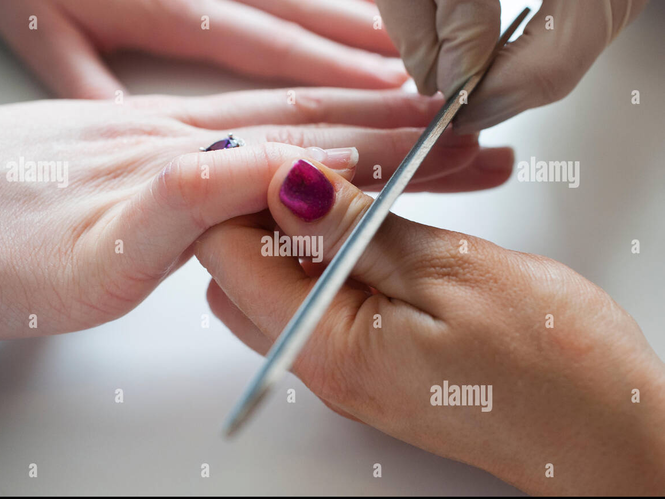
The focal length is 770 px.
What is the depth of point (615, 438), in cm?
19.3
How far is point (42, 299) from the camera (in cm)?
22.9
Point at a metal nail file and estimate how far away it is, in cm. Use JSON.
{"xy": [352, 252], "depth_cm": 17.6}
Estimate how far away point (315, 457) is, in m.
0.223
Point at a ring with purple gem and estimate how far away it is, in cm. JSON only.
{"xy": [224, 144], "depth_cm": 23.6}
